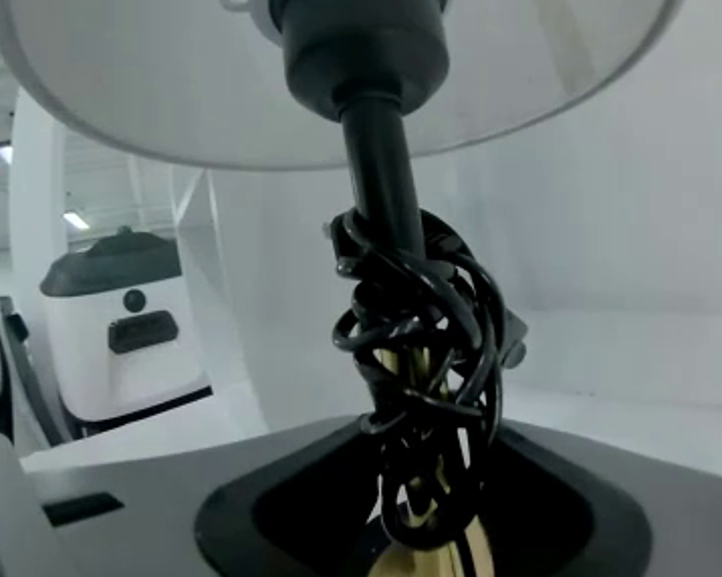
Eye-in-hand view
The photo places the point at <642, 374> at a depth of 18.2 cm.
Looking through the camera, the point at <626, 255> is about 18.5 cm away.
For the point at <628, 301> versus the point at <688, 275>, closer to the camera is the point at <688, 275>.
In terms of distance to the camera, between the point at <622, 307> and the point at <505, 154> the larger belongs to the point at <505, 154>.
The camera's distance to the point at <638, 210> comes out to 16.9 cm.
